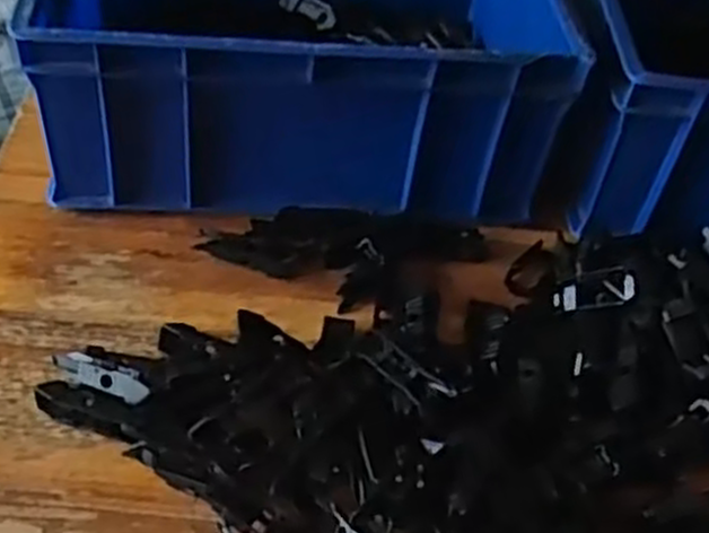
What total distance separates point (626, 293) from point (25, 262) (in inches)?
14.30

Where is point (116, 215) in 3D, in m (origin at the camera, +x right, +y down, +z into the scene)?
(-0.158, -0.032, 0.593)

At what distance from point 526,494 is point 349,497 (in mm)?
88

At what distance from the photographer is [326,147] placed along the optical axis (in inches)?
23.09

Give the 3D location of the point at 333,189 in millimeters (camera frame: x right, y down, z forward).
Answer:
(-15, -49, 607)

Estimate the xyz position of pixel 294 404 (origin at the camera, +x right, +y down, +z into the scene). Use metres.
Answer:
(-0.032, 0.073, 0.458)

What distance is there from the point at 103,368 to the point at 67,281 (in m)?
0.11

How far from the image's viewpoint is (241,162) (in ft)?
1.92

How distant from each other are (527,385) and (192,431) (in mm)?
184

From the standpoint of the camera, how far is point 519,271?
59.9cm

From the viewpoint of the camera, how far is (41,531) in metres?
0.41

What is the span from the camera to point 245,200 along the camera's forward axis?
0.60 meters

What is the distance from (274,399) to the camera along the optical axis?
459 millimetres

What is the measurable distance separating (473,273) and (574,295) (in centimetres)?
7.0

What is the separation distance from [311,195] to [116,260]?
0.14m

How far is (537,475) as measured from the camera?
0.43 metres

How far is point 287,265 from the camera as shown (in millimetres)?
577

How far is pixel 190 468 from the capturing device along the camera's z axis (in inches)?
16.88
